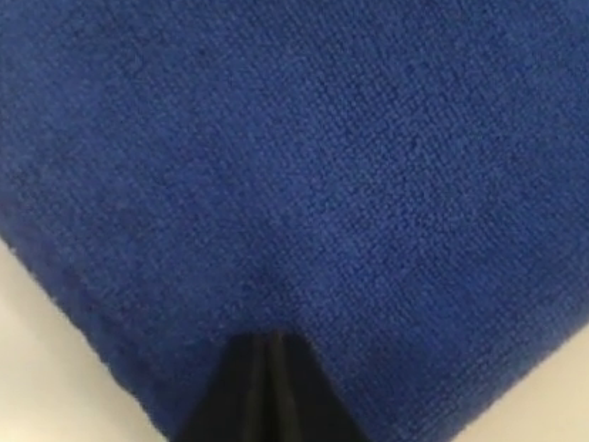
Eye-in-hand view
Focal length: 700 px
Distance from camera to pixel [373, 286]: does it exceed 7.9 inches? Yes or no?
No.

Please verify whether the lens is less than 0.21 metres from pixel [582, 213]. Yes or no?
Yes.

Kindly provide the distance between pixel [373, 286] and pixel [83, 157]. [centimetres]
5.7 centimetres.

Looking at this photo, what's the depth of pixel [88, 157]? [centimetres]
11.9 centimetres.

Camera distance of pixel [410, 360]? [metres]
0.131 metres.

